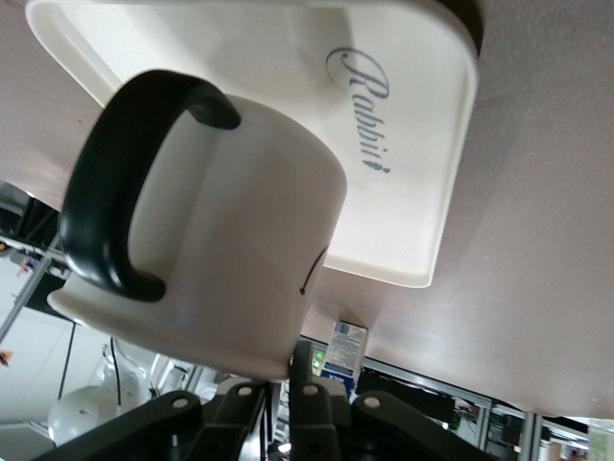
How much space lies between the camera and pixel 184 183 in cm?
10.7

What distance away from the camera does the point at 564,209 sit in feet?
0.661

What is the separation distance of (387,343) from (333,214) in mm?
815

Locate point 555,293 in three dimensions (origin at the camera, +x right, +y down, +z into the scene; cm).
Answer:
(20.4, 4.9, 30.6)

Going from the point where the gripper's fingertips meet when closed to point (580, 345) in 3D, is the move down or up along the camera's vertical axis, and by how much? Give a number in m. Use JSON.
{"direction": "down", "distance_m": 0.061}

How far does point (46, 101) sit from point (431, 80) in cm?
29.4

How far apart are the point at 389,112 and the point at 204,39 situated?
92 mm

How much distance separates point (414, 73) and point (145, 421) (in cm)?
15.3

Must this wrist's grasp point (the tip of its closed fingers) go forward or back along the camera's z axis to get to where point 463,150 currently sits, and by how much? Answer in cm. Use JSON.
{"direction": "forward", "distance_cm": 2.1}

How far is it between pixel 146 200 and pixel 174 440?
7.0 centimetres

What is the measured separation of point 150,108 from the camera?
0.076 meters

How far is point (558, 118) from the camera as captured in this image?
150 mm

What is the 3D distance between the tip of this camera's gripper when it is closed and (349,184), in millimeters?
134

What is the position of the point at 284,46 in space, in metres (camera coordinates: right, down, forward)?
(-0.011, -0.080, 0.158)

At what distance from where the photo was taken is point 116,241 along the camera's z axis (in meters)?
0.073

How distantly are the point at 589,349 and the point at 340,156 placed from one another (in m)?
0.392

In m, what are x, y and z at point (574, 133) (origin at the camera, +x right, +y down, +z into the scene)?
(0.110, -0.042, 0.153)

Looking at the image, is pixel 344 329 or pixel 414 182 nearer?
pixel 414 182

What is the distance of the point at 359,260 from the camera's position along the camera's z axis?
390 millimetres

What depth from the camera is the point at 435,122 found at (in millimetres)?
171

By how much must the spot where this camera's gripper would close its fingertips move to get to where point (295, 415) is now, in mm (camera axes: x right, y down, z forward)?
(6, -11, -60)

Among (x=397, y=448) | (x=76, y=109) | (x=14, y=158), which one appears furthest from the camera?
(x=14, y=158)

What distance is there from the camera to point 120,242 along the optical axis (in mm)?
74

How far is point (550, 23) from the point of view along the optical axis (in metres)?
0.118

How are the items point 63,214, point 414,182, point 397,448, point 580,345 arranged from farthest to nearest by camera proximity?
point 580,345 → point 414,182 → point 397,448 → point 63,214

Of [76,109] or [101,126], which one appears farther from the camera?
[76,109]

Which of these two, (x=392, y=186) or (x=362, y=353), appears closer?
(x=392, y=186)
